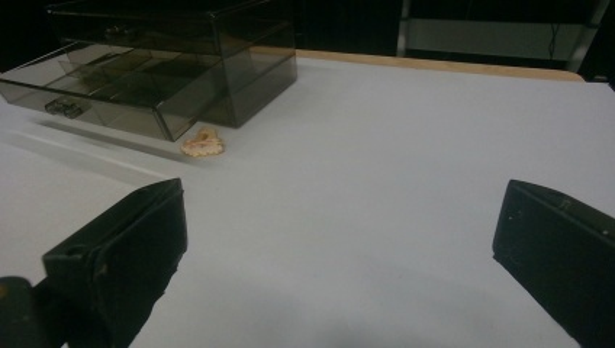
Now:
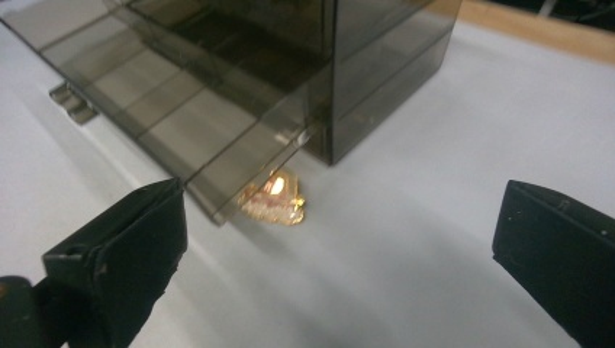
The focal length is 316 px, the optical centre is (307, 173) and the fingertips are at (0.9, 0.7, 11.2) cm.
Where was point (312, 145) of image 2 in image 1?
[220, 121]
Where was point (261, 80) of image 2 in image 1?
[173, 76]
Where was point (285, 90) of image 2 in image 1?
[193, 77]
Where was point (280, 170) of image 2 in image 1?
[203, 129]
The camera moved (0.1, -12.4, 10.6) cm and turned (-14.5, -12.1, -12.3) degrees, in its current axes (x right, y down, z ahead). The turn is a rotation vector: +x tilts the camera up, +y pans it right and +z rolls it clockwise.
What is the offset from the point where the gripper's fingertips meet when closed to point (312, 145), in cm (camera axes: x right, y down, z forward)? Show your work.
Match in image 1: (220, 121)
Lens distortion: small
With the camera's turn undone = (220, 121) rotated by (14.5, 12.1, 12.3) degrees = (307, 25)
Shift in y = 25 - 145 = -120 px
Pixels from centre = 25 - 173 = -148 px
Depth = (focal length × move down - pixels from centre × move ahead) / shift = (316 × (-12.4) - (-148) × 10.6) / (-120) = (-3918.4 - (-1568.8)) / (-120) = -2349.6 / (-120) = 19.6 cm
Right of the camera = (x - centre x) × depth / focal length = (312 - 307) × 19.6 / 316 = 0.3 cm
Down from the camera = (y - centre y) × depth / focal length = (145 - 173) × 19.6 / 316 = -1.7 cm
Offset = (right, down, depth) - fingertips = (0.3, -1.7, 19.6) - (0.9, 0.7, 11.2) = (-0.6, -2.4, 8.4) cm
Is that point where the fingertips would close? no
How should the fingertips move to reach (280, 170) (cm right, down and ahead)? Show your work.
Match in image 1: (203, 129)
Lens distortion: small
With the camera's turn undone = (203, 129) rotated by (14.5, 12.1, 12.3) degrees = (289, 31)
Shift in y = 31 - 170 = -139 px
Pixels from centre = 31 - 173 = -142 px
Depth = (focal length × move down - pixels from centre × move ahead) / shift = (316 × (-12.4) - (-142) × 10.6) / (-139) = (-3918.4 - (-1505.2)) / (-139) = -2413.2 / (-139) = 17.4 cm
Right of the camera = (x - centre x) × depth / focal length = (280 - 307) × 17.4 / 316 = -1.5 cm
Down from the camera = (y - centre y) × depth / focal length = (170 - 173) × 17.4 / 316 = -0.2 cm
Offset = (right, down, depth) - fingertips = (-1.5, -0.2, 17.4) - (0.9, 0.7, 11.2) = (-2.4, -0.9, 6.2) cm
Is that point where the fingertips would close? no
